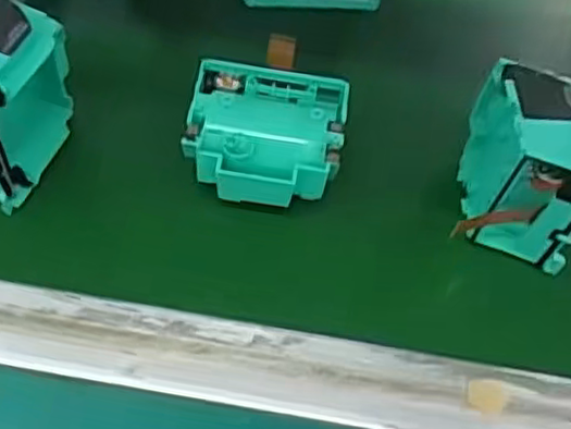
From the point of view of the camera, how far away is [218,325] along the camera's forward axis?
325mm

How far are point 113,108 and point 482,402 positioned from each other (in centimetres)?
24.3

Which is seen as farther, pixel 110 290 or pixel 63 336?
pixel 110 290

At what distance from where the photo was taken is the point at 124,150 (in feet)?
1.315

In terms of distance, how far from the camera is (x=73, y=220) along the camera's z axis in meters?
0.403

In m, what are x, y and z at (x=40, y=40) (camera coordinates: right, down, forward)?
(-0.108, -0.077, 0.319)

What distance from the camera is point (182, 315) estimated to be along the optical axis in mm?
327

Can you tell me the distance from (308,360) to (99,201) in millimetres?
158

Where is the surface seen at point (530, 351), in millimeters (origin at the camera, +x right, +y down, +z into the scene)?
(148, 83, 452)

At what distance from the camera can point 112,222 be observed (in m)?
0.404

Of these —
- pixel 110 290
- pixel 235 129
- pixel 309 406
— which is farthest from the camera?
pixel 110 290

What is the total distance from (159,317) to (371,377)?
0.316 feet

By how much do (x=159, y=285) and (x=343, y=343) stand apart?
0.409ft

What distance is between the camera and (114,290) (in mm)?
406

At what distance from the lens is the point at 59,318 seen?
319mm

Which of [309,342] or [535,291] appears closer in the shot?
[309,342]

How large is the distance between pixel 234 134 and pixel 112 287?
0.404 ft

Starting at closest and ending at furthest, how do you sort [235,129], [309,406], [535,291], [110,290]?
[309,406] → [235,129] → [110,290] → [535,291]

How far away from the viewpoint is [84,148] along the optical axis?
401mm

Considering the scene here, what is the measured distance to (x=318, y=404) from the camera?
12.31 inches

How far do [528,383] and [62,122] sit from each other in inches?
10.05

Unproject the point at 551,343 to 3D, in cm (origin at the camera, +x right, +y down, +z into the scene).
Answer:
(16.0, 7.7, 44.9)
